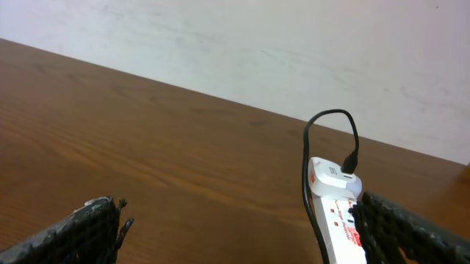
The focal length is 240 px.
the white adapter located at (335, 186) z-depth ... 32.7 centimeters
the white adapter located at (335, 186) horizontal side vs hand ... Right
